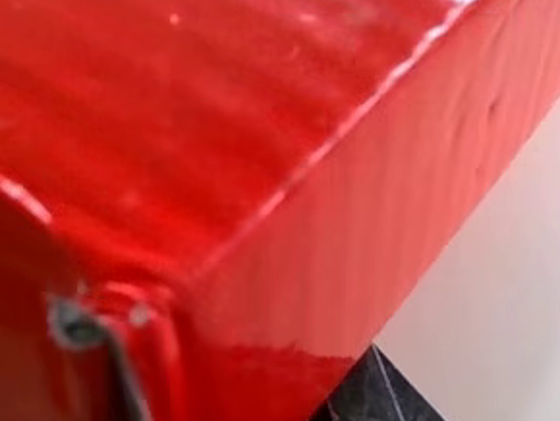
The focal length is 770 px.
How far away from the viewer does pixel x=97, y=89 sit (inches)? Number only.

2.2

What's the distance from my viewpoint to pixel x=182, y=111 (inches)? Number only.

2.2

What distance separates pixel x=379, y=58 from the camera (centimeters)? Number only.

6.0

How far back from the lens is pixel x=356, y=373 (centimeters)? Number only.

7.5

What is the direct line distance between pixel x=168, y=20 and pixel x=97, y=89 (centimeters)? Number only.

0.9

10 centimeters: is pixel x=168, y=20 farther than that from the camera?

no

